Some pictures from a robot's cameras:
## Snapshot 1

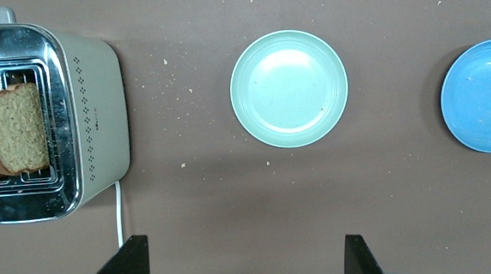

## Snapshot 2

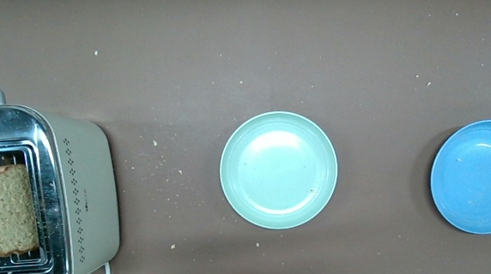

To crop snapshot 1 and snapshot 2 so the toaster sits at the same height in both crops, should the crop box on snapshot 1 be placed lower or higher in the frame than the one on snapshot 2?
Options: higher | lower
higher
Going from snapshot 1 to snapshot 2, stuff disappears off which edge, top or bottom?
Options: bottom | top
bottom
